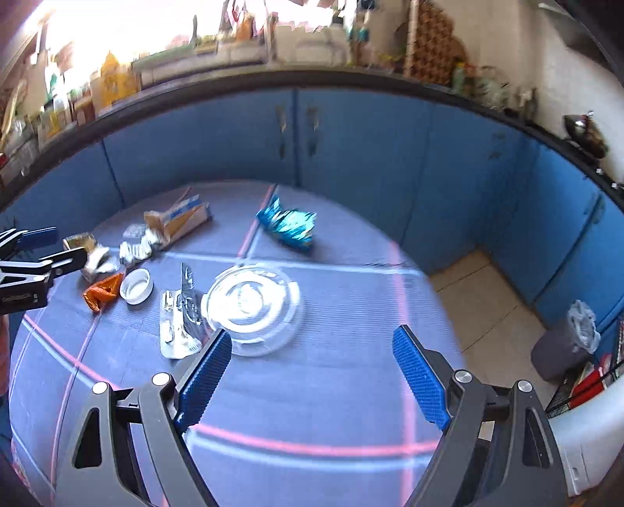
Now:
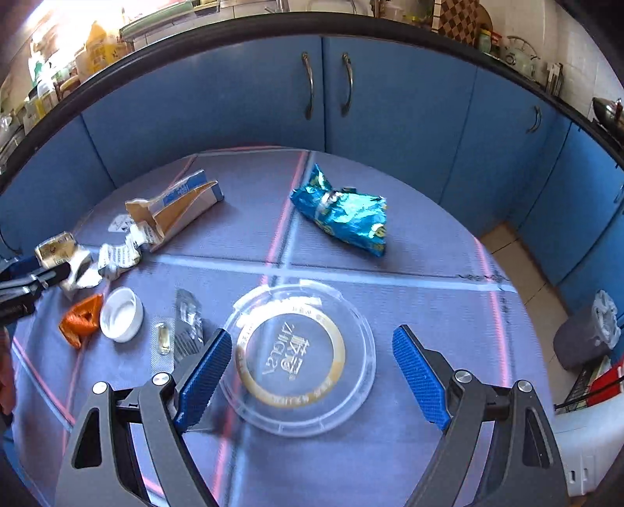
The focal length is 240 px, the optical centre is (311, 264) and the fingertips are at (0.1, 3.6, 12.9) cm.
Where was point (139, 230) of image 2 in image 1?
[152, 233]
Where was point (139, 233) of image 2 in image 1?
[152, 236]
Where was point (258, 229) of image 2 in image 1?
[234, 236]
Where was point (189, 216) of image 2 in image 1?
[187, 228]
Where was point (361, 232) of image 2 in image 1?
[295, 236]
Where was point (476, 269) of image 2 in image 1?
[385, 260]
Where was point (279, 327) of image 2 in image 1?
[242, 289]
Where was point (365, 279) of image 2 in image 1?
[299, 265]
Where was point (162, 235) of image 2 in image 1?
[169, 239]
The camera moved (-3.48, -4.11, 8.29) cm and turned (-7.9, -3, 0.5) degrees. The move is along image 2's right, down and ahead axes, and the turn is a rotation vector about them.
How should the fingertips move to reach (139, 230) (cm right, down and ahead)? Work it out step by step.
In image 1: (152, 233)
Lens distortion: large, but it has little effect on this depth
Corrected for the turn = (152, 233) rotated by (7.9, 3, -0.5) degrees = (165, 201)
Shift in y = 201 - 230 = -29 px
Pixels from centre = 201 - 264 = -63 px
Depth = (focal length · move down - pixels from centre · move ahead) / shift = (240 · (-4.11) - (-63) · 8.29) / (-29) = (-986.4 - (-522.27)) / (-29) = -464.13 / (-29) = 16.0 cm
Right of the camera ≈ -14.3 cm
Down from the camera ≈ -2.9 cm
From the fingertips = (right, down, depth) - fingertips = (-14.3, -2.9, 16.0) - (0.1, 3.6, 12.9) = (-14.4, -6.5, 3.1) cm
Between the fingers? no
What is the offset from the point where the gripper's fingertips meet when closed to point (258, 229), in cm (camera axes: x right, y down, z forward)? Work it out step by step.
In image 1: (234, 236)
Lens distortion: small
Corrected for the turn = (234, 236) rotated by (7.9, 3, -0.5) degrees = (245, 203)
Shift in y = 203 - 229 = -26 px
Pixels from centre = 203 - 264 = -61 px
Depth = (focal length · move down - pixels from centre · move ahead) / shift = (240 · (-4.11) - (-61) · 8.29) / (-26) = (-986.4 - (-505.69)) / (-26) = -480.71 / (-26) = 18.5 cm
Right of the camera ≈ -4.2 cm
Down from the camera ≈ -2.8 cm
From the fingertips = (right, down, depth) - fingertips = (-4.2, -2.8, 18.5) - (0.1, 3.6, 12.9) = (-4.3, -6.4, 5.6) cm
Between the fingers? no
